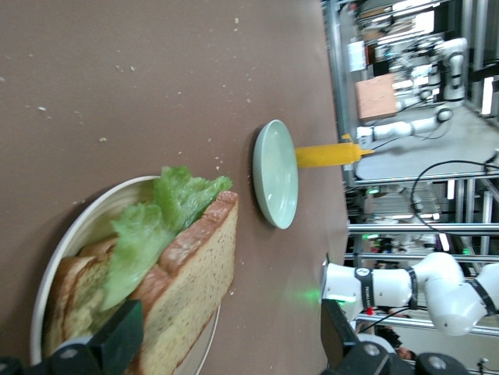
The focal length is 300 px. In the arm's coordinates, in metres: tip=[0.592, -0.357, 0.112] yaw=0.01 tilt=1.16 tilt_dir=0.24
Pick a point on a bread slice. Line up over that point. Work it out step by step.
Bread slice: at (181, 293)
Where the gripper would land: (160, 298)
Offset right in the image ≈ 0.024 m
Offset up in the image ≈ -0.002 m
Image right, in the arm's axes = (cos(yaw), sin(yaw)) = (cos(0.01), sin(0.01)) = (1.000, 0.010)
Image up, in the arm's axes = (-sin(yaw), cos(yaw)) = (-0.010, 1.000)
Move = offset right × image right + offset up × image up = 0.024 × (1.000, 0.010) + (-0.002) × (-0.010, 1.000) = (0.024, -0.002) m
Target = tip + move = (0.592, -0.357) + (0.024, -0.002) = (0.616, -0.359) m
Length of the move = √(0.024² + (-0.002)²) = 0.024 m
Lined up to begin with (within 0.02 m)? 0.024 ≥ 0.02, so no
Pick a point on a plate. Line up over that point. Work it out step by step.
Plate: at (274, 158)
Where the gripper would land: (160, 298)
Offset right in the image ≈ 0.393 m
Offset up in the image ≈ 0.175 m
Image right, in the arm's axes = (cos(yaw), sin(yaw)) = (cos(0.01), sin(0.01)) = (1.000, 0.010)
Image up, in the arm's axes = (-sin(yaw), cos(yaw)) = (-0.010, 1.000)
Move = offset right × image right + offset up × image up = 0.393 × (1.000, 0.010) + 0.175 × (-0.010, 1.000) = (0.391, 0.179) m
Target = tip + move = (0.592, -0.357) + (0.391, 0.179) = (0.983, -0.178) m
Length of the move = √(0.391² + 0.179²) = 0.430 m
Lined up to begin with (within 0.02 m)? 0.430 ≥ 0.02, so no
